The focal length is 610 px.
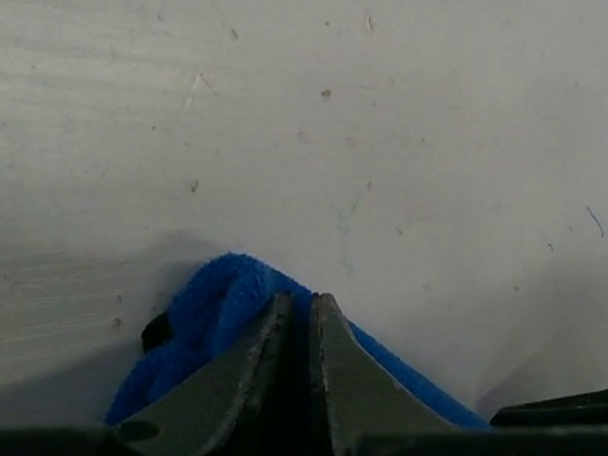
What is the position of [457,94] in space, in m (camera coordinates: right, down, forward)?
(0.055, -0.048, 0.213)

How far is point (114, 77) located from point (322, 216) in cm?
6.9

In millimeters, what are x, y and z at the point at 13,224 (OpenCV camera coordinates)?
(-57, -1, 123)

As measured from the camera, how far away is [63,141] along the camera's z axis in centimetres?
12.8

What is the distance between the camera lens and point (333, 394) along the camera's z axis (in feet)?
0.287

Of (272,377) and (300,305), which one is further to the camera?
(300,305)

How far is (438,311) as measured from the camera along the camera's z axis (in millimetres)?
211

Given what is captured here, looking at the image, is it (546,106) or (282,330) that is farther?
(546,106)

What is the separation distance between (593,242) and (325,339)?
0.725ft

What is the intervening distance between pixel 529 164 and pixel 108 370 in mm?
183

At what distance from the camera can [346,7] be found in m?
0.176

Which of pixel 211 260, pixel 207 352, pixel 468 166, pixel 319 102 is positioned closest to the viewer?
pixel 207 352

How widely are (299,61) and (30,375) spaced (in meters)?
0.101

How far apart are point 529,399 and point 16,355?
0.672 feet

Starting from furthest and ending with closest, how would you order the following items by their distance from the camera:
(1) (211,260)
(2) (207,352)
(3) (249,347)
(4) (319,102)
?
1. (4) (319,102)
2. (1) (211,260)
3. (2) (207,352)
4. (3) (249,347)

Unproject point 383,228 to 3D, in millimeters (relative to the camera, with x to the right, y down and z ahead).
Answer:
(25, 0, 192)

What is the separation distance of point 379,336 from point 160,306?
7.6 centimetres

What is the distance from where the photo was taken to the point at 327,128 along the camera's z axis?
0.174m

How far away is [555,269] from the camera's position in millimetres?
263

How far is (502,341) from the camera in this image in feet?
0.781

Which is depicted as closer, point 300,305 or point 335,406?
point 335,406

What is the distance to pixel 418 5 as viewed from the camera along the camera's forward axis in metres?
0.197

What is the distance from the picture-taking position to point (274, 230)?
164 millimetres
